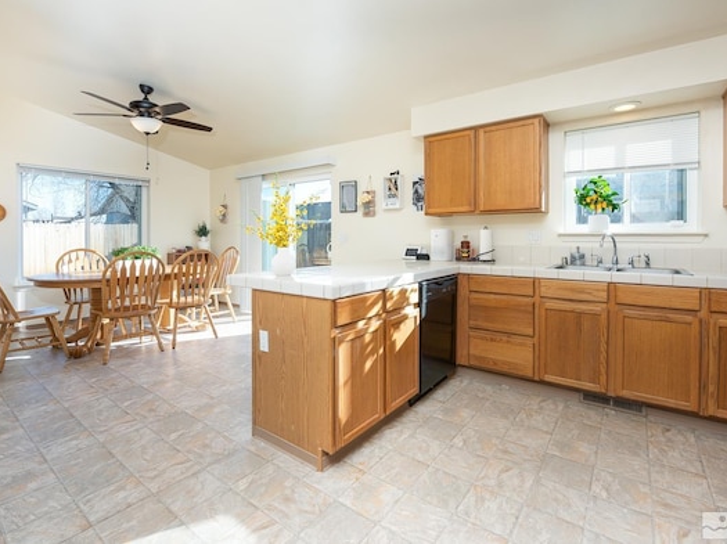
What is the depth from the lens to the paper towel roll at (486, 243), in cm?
327.3
